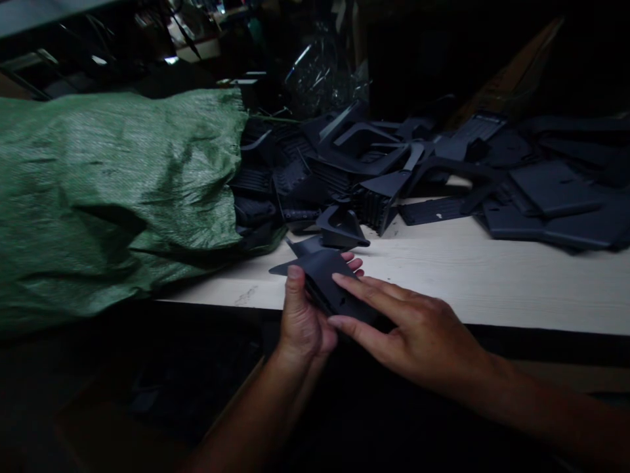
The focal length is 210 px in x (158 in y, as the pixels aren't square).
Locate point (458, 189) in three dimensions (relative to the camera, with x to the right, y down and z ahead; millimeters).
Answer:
(314, -138, 454)

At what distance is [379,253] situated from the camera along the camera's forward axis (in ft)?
1.332

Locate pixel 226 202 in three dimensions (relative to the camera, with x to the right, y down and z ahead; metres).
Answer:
(-0.147, -0.074, 0.348)

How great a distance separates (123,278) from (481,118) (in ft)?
2.707

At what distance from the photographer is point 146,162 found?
0.295 metres

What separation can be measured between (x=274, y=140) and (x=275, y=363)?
476 millimetres

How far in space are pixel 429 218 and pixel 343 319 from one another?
13.22 inches

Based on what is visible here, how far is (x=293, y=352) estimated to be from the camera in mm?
219

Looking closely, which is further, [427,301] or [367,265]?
[367,265]

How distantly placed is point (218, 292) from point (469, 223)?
1.722ft

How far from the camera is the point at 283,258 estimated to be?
43.6cm

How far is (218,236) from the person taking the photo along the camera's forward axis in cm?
32.1

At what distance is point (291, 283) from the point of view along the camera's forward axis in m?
0.215

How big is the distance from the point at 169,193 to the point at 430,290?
447 millimetres

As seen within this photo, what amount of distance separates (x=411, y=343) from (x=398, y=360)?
0.022 m

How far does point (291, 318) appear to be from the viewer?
0.221 meters

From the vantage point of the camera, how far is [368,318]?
0.233 meters

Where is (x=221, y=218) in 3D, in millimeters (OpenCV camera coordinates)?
(-151, -38, 338)

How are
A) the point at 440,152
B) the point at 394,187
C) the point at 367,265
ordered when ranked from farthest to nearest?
the point at 440,152, the point at 367,265, the point at 394,187

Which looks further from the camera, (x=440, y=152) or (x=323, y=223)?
(x=440, y=152)

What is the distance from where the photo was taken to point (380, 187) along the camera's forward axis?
32.1cm

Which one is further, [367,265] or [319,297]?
[367,265]

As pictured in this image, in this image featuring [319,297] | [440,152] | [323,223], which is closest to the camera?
[319,297]
